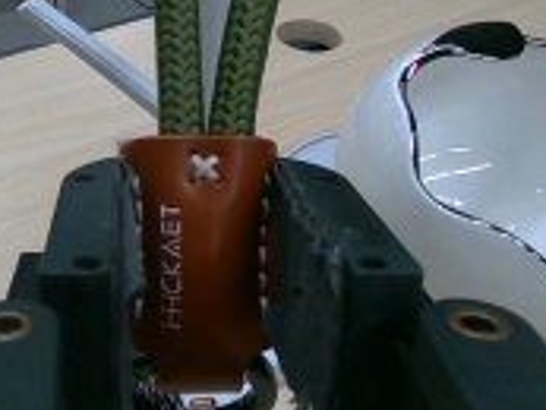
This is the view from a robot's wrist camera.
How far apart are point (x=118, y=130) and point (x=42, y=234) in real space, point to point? 96 millimetres.
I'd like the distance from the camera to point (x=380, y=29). 541 millimetres.
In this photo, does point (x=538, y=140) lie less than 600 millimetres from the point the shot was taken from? Yes.
